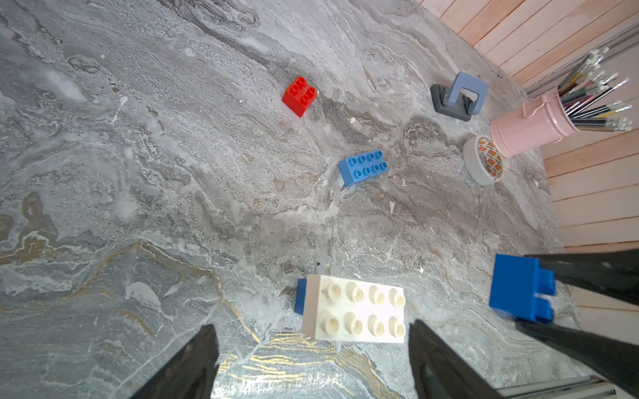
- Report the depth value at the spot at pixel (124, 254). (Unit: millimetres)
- 182 mm
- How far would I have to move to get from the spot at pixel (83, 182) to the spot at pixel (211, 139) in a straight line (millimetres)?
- 107 mm
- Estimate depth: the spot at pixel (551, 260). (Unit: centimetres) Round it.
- 14 cm
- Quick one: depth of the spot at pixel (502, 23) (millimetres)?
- 538 mm
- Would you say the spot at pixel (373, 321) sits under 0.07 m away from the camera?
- No
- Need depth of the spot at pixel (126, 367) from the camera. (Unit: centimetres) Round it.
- 17 cm
